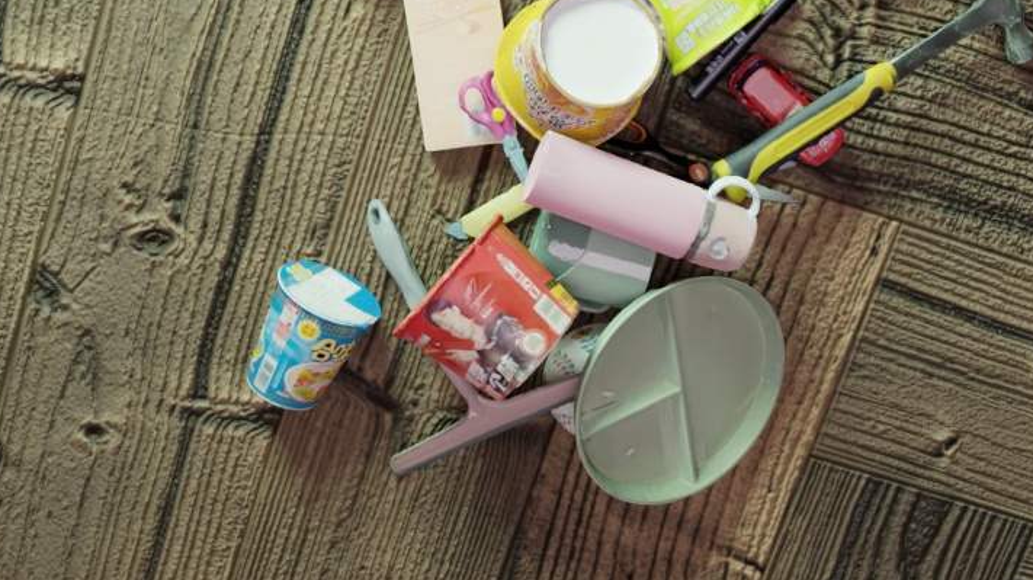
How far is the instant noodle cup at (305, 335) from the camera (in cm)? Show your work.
Edge pixels: (348, 275), (259, 397)
Physical size across the line of sight: about 13.7 cm
Size in the image = sqrt((348 - 259)^2 + (397 - 275)^2) = 151 px
Focal length: about 1330 px
Depth = focal length * physical size / size in the image = 1330 * 13.7 / 151 = 120.7 cm
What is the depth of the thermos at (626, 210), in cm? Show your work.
Edge pixels: (530, 165), (753, 248)
Physical size across the line of sight: about 20.3 cm
Size in the image = sqrt((753 - 530)^2 + (248 - 165)^2) = 238 px
Depth = focal length * physical size / size in the image = 1330 * 20.3 / 238 = 113.4 cm
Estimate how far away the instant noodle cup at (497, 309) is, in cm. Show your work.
Edge pixels: (395, 336), (507, 227)
Physical size across the line of sight: about 13.3 cm
Size in the image = sqrt((507 - 395)^2 + (336 - 227)^2) = 156 px
Depth = focal length * physical size / size in the image = 1330 * 13.3 / 156 = 113.4 cm
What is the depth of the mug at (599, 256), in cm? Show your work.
Edge pixels: (527, 243), (647, 288)
Physical size across the line of sight: about 11.8 cm
Size in the image = sqrt((647 - 527)^2 + (288 - 243)^2) = 128 px
Depth = focal length * physical size / size in the image = 1330 * 11.8 / 128 = 122.6 cm
